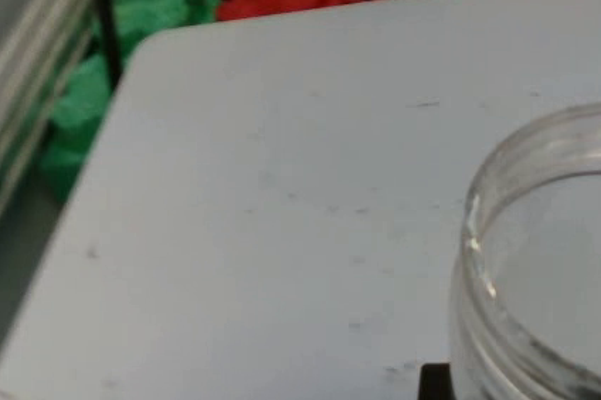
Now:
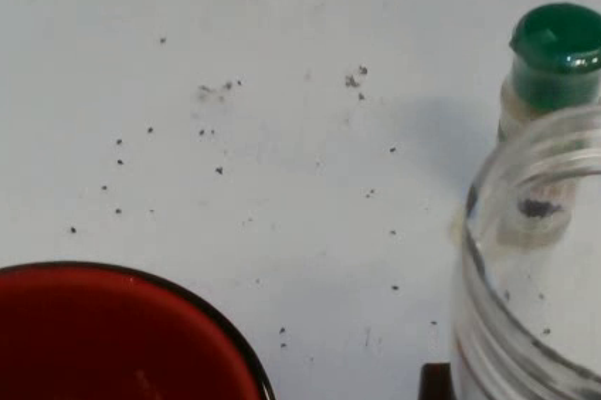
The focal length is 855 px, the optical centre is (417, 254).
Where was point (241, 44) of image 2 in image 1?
[419, 324]
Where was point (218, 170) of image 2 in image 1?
out of view
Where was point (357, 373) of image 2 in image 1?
out of view
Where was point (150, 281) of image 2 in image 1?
out of view
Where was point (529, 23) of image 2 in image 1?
out of view
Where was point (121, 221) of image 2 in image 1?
out of view
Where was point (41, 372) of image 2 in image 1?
out of view
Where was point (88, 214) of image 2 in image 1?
out of view
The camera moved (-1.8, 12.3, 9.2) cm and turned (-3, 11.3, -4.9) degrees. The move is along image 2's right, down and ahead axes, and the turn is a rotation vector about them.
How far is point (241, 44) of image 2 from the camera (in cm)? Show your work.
In image 1: (419, 324)
Lens distortion: small
Without the rotation = (419, 324) rotated by (3, -11.3, 4.9) degrees = (244, 273)
Disparity in y = 273 - 44 = 229 px
Pixels from centre = 273 - 254 = 19 px
Depth = (focal length * move down - pixels from centre * move ahead) / disparity = (855 * 12.3 - 19 * 9.2) / 229 = (10516.5 - 174.8) / 229 = 10341.7 / 229 = 45.2 cm
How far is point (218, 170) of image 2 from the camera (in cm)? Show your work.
In image 1: out of view, so can't triangulate
Depth by eye: about 40.0 cm
